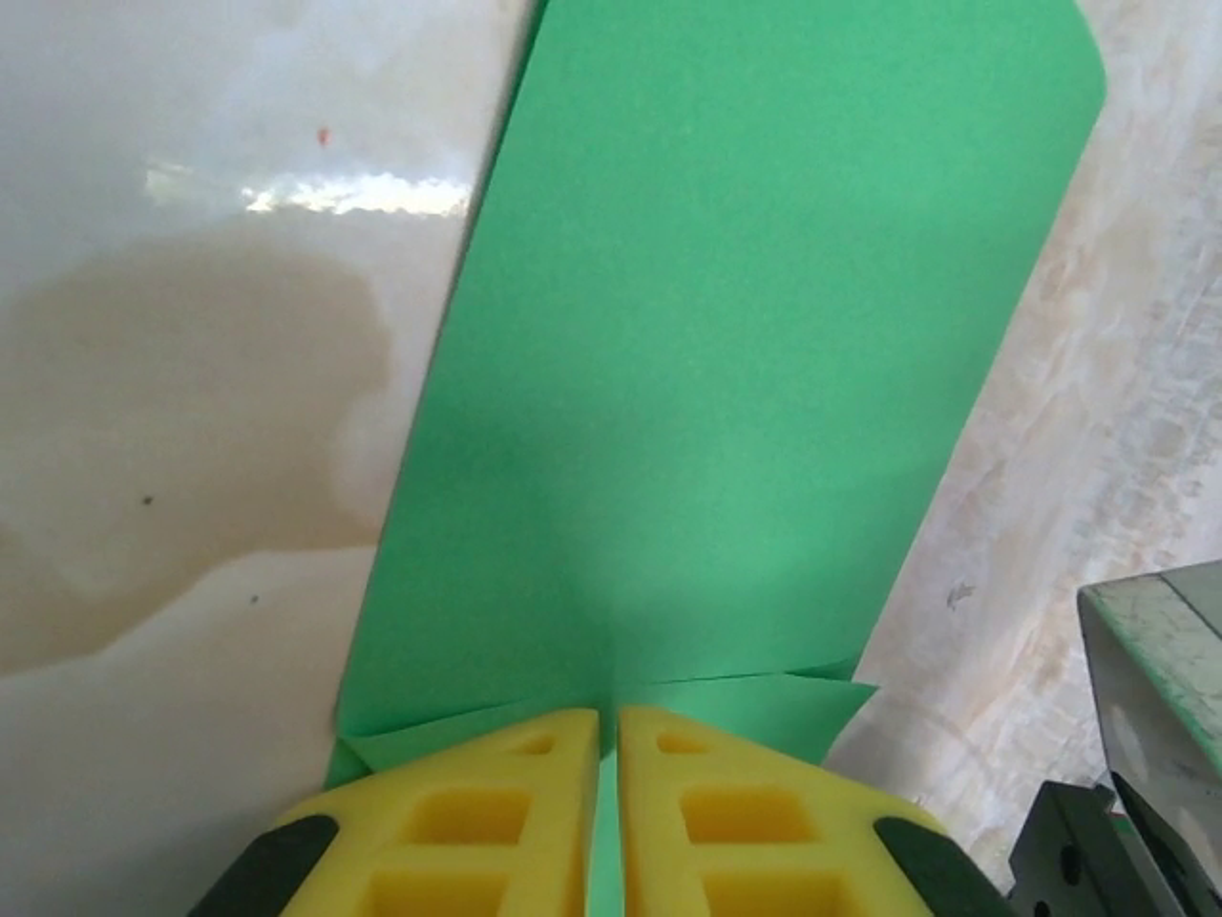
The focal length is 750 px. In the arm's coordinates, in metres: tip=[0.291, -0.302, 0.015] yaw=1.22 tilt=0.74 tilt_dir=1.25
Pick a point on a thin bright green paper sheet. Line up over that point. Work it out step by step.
Thin bright green paper sheet: pixel (766, 218)
Where the gripper would land: (598, 734)
Offset right in the image ≈ 0.023 m
Offset up in the image ≈ 0.060 m
Image right, in the arm's axes = (cos(yaw), sin(yaw)) = (cos(1.22), sin(1.22)) = (0.344, 0.939)
Image up, in the arm's axes = (-sin(yaw), cos(yaw)) = (-0.939, 0.344)
Move = offset right · image right + offset up · image up = 0.023 · (0.344, 0.939) + 0.060 · (-0.939, 0.344) = (-0.048, 0.042) m
New position = tip + move = (0.291, -0.302) + (-0.048, 0.042) = (0.243, -0.260) m
Length of the move = √((-0.048)² + 0.042²) = 0.064 m
Lined up to begin with (within 0.02 m)? 0.064 ≥ 0.02, so no
